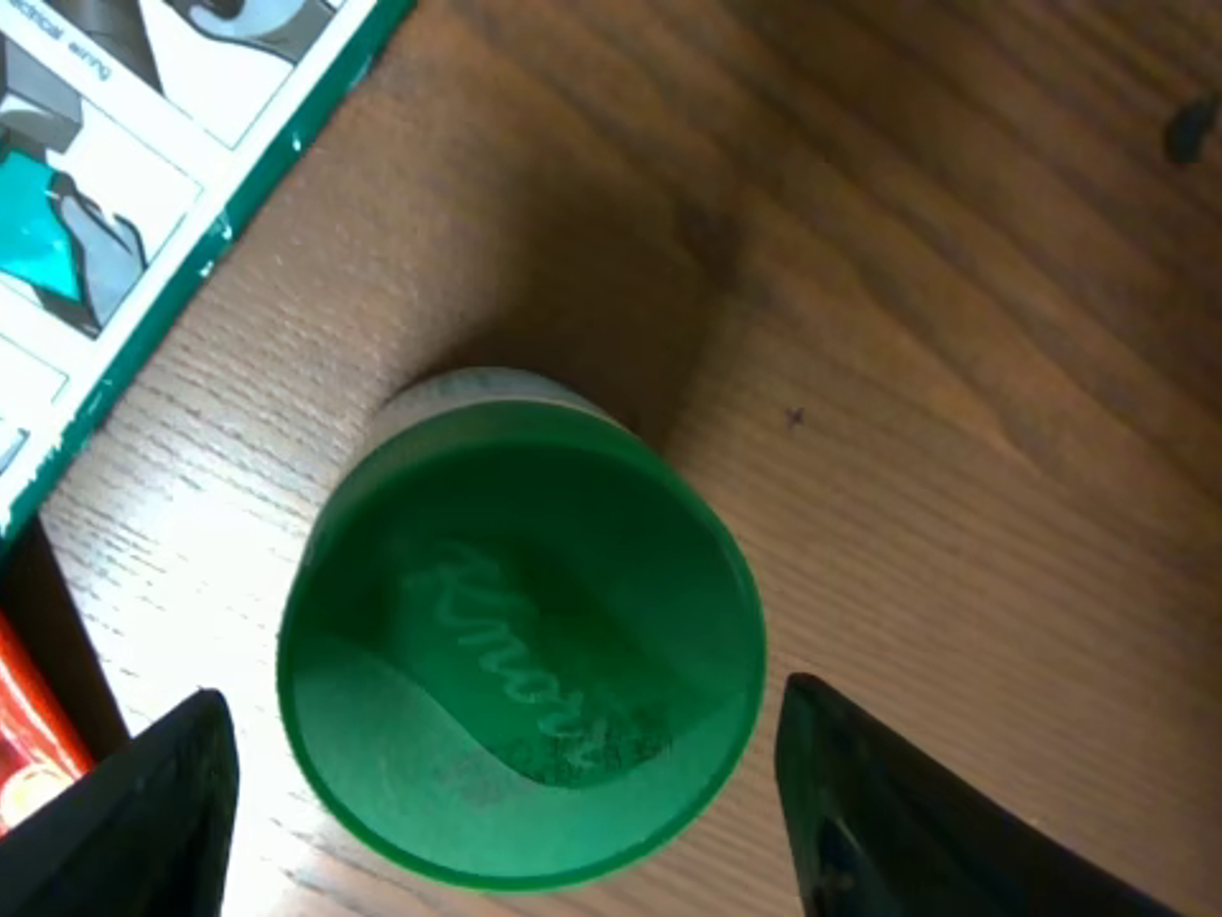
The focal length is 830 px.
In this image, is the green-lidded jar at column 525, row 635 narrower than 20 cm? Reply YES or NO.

YES

